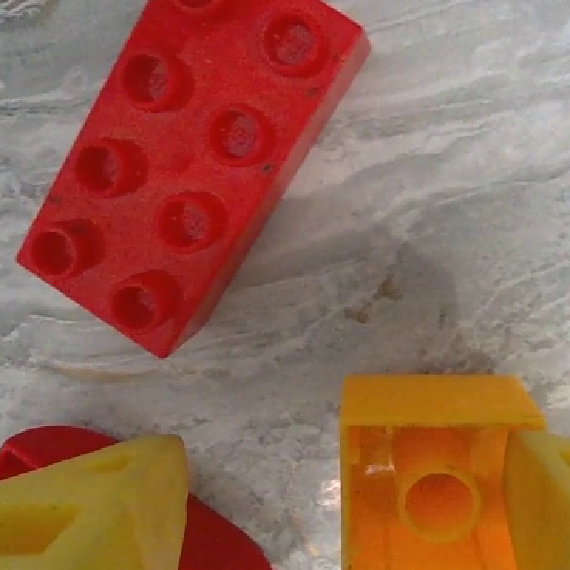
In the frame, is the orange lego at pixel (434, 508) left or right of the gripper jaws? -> right
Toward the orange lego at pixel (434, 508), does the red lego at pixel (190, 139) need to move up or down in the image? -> down
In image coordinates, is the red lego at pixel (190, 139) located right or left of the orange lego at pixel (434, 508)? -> left
